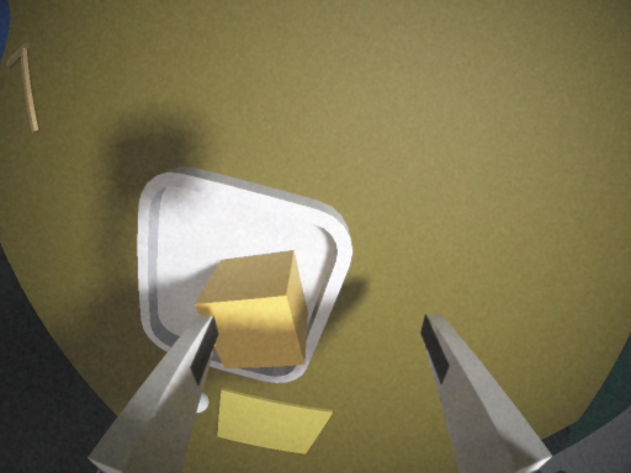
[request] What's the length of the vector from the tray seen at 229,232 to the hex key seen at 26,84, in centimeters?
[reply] 20.0 cm
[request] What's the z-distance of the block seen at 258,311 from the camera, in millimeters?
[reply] 133 mm
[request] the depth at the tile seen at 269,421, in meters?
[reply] 0.249 m
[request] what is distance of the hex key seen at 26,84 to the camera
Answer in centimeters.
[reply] 11.9 cm
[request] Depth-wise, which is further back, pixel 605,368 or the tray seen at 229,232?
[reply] pixel 605,368
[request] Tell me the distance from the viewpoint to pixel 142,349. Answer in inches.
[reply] 8.6 in
